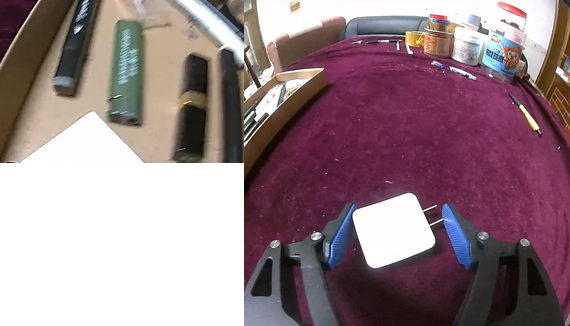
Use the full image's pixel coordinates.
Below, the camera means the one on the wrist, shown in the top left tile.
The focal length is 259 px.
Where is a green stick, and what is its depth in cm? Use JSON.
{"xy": [126, 73], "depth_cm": 15.8}
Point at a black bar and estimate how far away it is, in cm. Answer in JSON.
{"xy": [80, 27], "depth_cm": 17.3}
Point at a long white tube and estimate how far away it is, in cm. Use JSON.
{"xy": [197, 10], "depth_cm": 20.1}
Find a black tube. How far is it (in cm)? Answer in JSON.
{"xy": [193, 107], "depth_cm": 14.6}
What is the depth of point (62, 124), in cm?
15.2
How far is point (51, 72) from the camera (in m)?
0.168
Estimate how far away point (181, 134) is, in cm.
14.0
